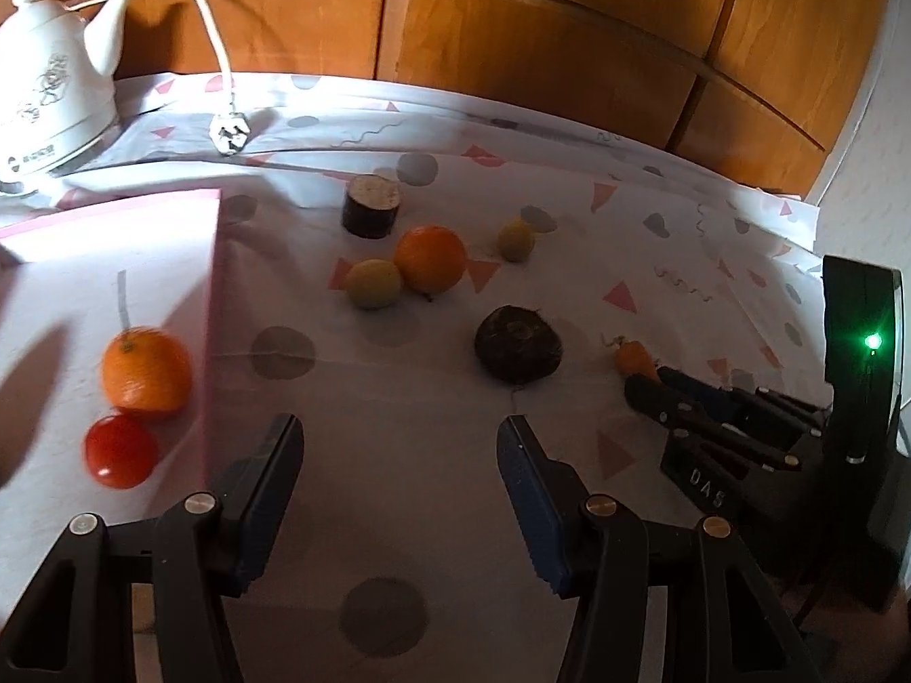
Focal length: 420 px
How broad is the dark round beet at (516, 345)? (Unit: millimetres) roughly 41 mm
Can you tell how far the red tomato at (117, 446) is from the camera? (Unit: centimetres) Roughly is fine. Around 12 cm.
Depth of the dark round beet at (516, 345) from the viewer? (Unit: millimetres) Maybe 192 mm.
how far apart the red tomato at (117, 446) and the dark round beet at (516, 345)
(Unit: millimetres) ~176 mm
